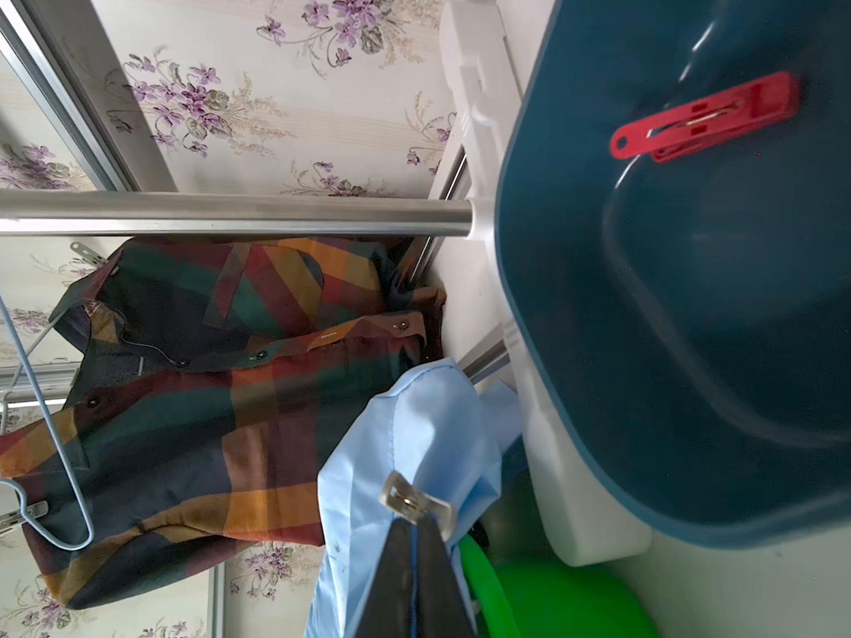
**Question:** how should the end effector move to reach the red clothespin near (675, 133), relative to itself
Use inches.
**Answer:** 4.0 in right, 3.3 in up, 3.9 in forward.

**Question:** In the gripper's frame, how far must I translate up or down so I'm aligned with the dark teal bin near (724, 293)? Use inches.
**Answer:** 1.2 in up.

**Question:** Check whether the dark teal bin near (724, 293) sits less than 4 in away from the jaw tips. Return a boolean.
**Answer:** False

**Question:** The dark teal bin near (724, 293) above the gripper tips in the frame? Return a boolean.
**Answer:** True.

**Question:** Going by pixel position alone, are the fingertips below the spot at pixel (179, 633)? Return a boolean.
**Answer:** False.

